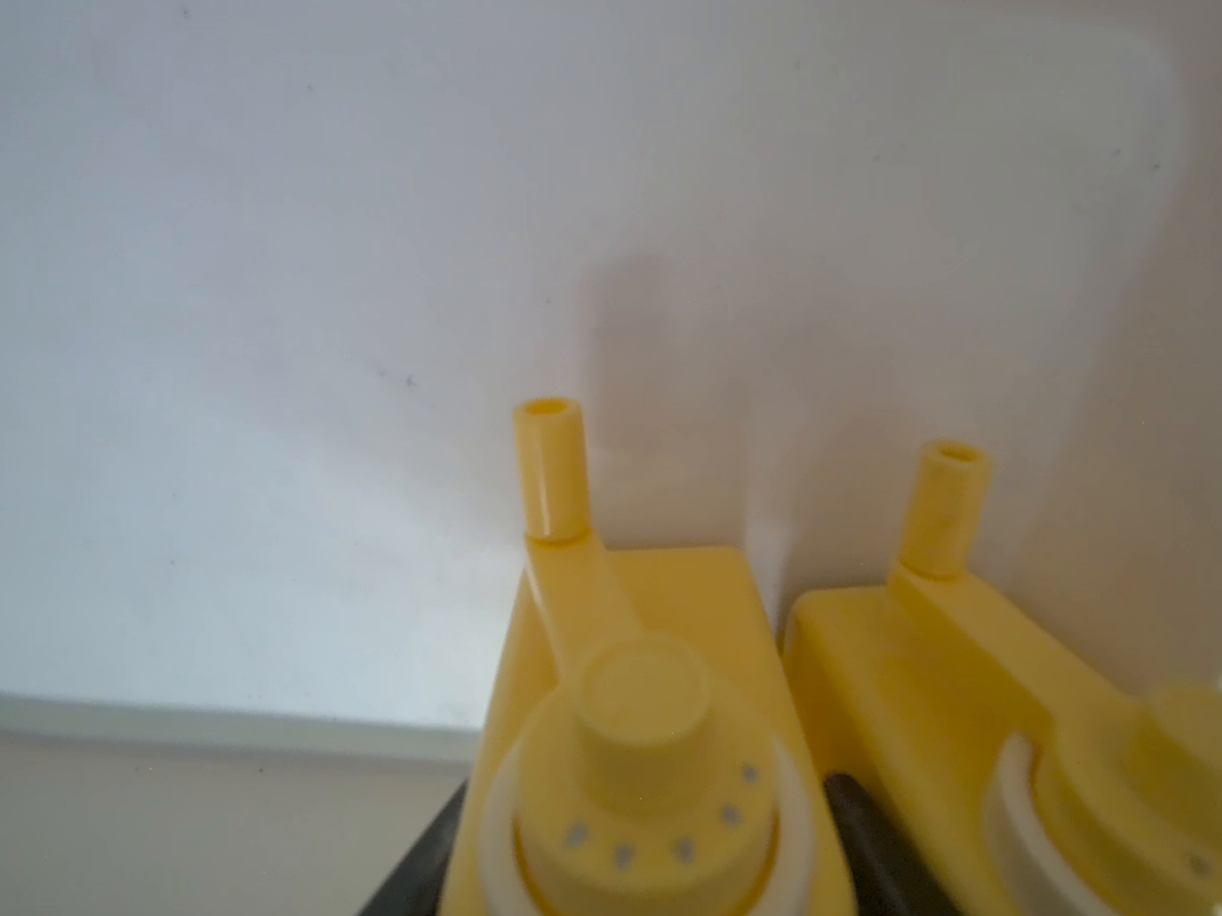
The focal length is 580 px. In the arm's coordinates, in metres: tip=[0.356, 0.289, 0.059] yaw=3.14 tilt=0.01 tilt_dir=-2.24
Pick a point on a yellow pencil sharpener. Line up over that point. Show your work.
Yellow pencil sharpener: at (1015, 753)
Where the gripper would land: (660, 616)
Gap right in the picture ≈ 0.044 m
Gap up in the picture ≈ 0.025 m (measured parallel to the ground, though from here the point appears below the landing spot)
Picture right, in the arm's axes = (cos(yaw), sin(yaw)) = (cos(3.14), sin(3.14)) = (-1.000, 0.002)
Picture up, in the arm's axes = (-sin(yaw), cos(yaw)) = (-0.002, -1.000)
Move = gap right * picture right + gap up * picture up = 0.044 * (-1.000, 0.002) + 0.025 * (-0.002, -1.000) = (-0.044, -0.025) m
Goal = tip + move = (0.356, 0.289) + (-0.044, -0.025) = (0.312, 0.264) m
Length of the move = sqrt((-0.044)^2 + (-0.025)^2) = 0.051 m
Lined up before the move (within 0.02 m)? 0.051 >= 0.02, so no
